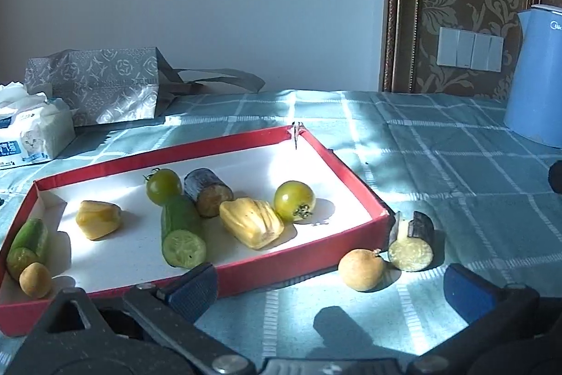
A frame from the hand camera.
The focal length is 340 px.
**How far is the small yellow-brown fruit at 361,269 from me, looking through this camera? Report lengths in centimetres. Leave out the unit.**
21.9

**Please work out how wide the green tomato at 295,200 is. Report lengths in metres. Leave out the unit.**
0.034

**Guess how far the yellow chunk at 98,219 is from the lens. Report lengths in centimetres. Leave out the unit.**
24.1

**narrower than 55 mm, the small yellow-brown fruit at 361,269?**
Yes

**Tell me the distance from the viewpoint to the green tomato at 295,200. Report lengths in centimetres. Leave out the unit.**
27.6

